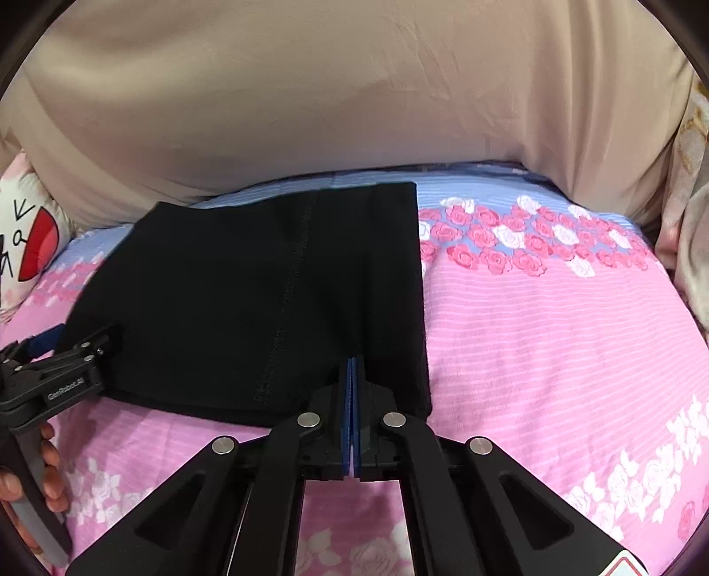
> Need the farther of point [354, 162] and point [151, 413] from the camera.
point [354, 162]
> If I'm looking through this camera, how far away is point [375, 107]? Answer in centimeters.
23.0 cm
> Order point [365, 196] and point [451, 118] by distance to the camera: which is closest?
point [365, 196]
> Using depth, how far is point [365, 196] from point [354, 162]? Answer in centimeters.
16.8 cm
> i need the depth for point [523, 493]
Answer in centimeters.
4.6 cm
> Estimate the distance from the camera to point [514, 98]. Answer in centimeters.
20.8 cm
